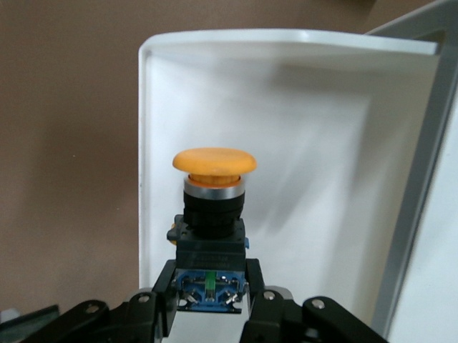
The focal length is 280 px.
Distance of the yellow button at (210, 166) from the lens (mm)? Roughly is fine.
Around 126 mm

How long is the yellow button at (210, 166) physically (mm)? Roughly is fine.
Around 39 mm

